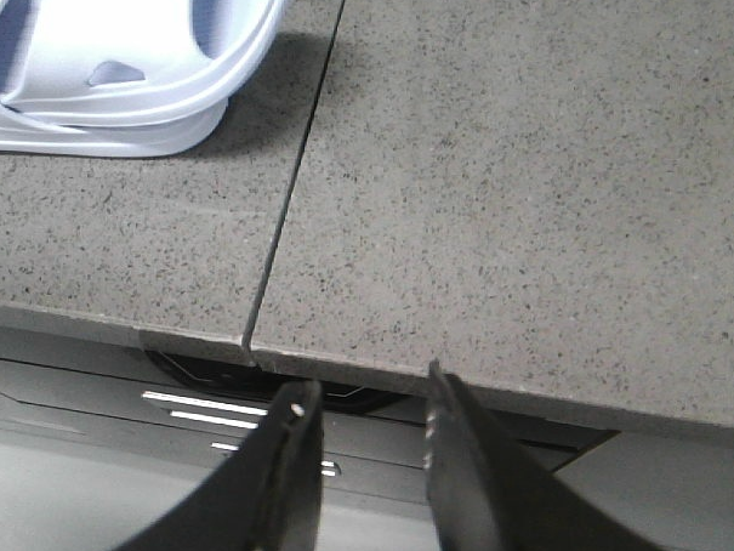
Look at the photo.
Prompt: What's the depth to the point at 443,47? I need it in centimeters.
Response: 39.0 cm

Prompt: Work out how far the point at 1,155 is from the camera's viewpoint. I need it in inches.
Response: 14.1 in

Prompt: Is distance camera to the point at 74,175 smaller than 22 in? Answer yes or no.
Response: yes

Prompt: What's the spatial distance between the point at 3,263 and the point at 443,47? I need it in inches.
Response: 11.5 in

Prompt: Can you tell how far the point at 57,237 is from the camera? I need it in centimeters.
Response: 33.1 cm

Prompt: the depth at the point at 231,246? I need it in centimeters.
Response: 32.6 cm

